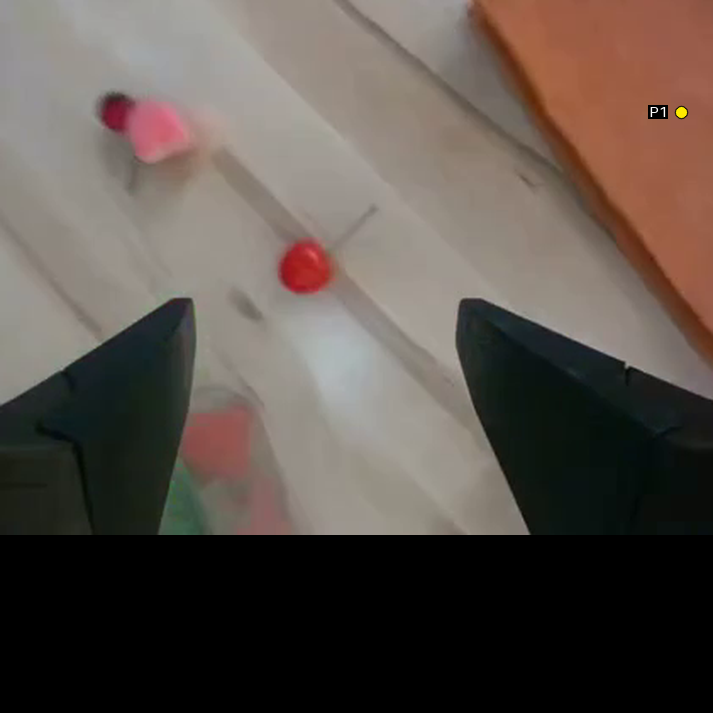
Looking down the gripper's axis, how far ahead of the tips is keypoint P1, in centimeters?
13.4 centimetres

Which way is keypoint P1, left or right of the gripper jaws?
right

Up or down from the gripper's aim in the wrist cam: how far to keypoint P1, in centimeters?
2.2 centimetres up

